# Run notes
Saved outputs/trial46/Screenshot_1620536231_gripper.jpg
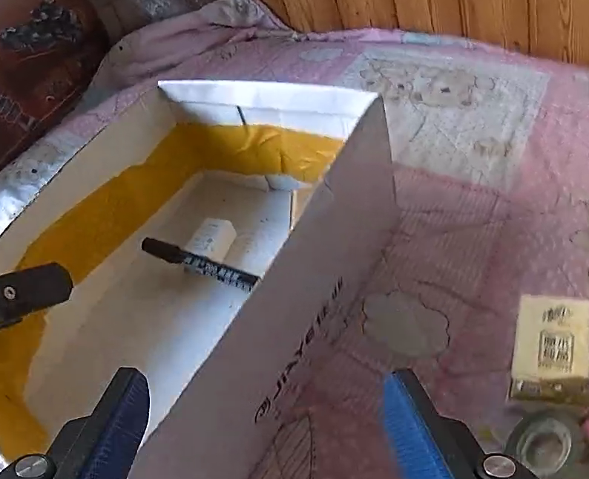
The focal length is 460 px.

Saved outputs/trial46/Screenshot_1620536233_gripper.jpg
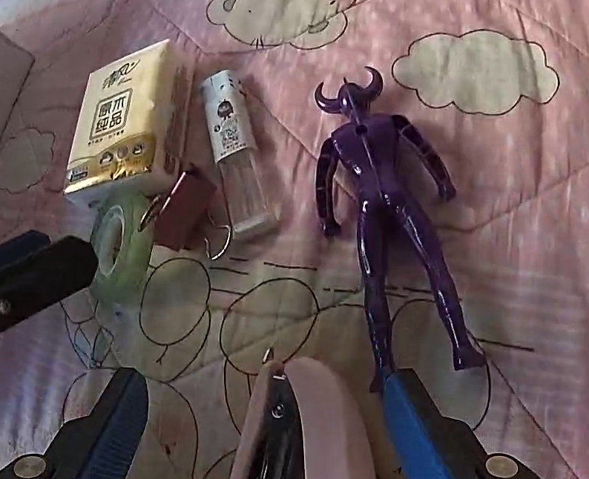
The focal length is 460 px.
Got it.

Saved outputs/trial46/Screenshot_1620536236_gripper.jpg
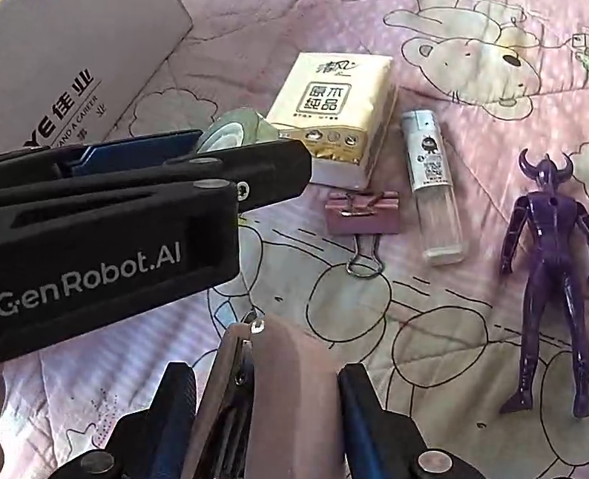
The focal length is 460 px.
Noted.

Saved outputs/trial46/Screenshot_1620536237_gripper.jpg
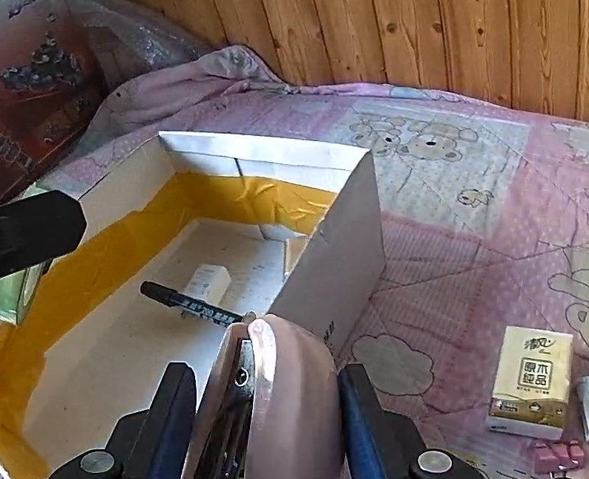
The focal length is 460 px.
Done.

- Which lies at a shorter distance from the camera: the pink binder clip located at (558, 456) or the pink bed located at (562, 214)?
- The pink binder clip, by the look of it.
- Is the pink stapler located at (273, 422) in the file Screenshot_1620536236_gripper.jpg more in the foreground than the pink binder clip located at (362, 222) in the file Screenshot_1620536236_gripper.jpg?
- Yes.
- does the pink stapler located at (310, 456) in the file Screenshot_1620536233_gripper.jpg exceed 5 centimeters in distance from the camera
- Yes.
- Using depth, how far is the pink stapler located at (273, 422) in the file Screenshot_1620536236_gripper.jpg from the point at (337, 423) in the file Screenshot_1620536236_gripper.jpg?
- About 1.6 centimeters apart.
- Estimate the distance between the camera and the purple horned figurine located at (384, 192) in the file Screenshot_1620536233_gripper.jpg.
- The purple horned figurine located at (384, 192) in the file Screenshot_1620536233_gripper.jpg sits about 15.2 centimeters away.
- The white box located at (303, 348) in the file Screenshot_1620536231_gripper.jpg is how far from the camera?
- Somewhere near 26.9 centimeters.
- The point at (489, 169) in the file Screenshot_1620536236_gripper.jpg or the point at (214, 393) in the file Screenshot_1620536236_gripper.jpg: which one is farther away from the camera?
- That's the point at (489, 169) in the file Screenshot_1620536236_gripper.jpg.
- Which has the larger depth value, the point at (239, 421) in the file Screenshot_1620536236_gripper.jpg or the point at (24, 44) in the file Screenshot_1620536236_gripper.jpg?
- The point at (24, 44) in the file Screenshot_1620536236_gripper.jpg is further away.
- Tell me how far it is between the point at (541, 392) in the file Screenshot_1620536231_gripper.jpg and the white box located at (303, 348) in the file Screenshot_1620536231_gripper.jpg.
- That's roughly 14.6 centimeters.
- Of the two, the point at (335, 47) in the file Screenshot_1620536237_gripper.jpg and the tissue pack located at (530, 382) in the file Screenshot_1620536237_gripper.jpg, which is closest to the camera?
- The tissue pack located at (530, 382) in the file Screenshot_1620536237_gripper.jpg is the nearer one.
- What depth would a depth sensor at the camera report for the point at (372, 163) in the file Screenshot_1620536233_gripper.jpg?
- Its depth is about 15.6 centimeters.
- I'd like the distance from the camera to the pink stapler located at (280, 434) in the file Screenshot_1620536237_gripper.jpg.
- Close to 10.1 centimeters.
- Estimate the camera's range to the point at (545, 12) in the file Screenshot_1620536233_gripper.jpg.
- Approximately 16.2 centimeters.
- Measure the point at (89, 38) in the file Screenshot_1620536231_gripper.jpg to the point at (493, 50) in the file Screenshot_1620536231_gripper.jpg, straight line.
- Roughly 70.0 centimeters in a straight line.
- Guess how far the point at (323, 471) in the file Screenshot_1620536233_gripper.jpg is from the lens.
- Roughly 11.9 centimeters from the viewpoint.
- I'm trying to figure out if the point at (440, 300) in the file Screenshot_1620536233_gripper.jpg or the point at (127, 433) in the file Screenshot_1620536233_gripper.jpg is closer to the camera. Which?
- The point at (127, 433) in the file Screenshot_1620536233_gripper.jpg is closer.
